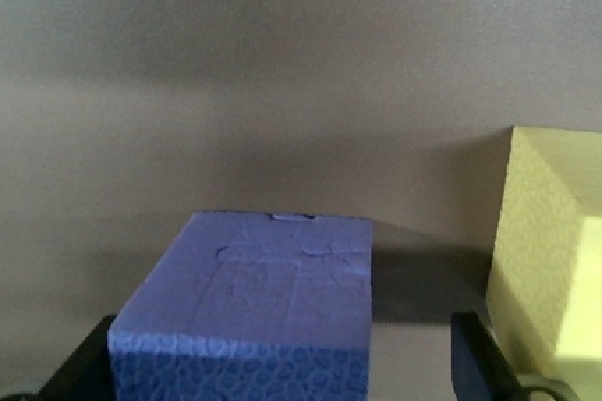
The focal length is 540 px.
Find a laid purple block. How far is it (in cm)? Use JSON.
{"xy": [240, 343], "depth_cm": 11.2}
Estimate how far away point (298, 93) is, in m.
0.158
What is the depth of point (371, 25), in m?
0.150
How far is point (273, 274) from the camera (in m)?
0.137
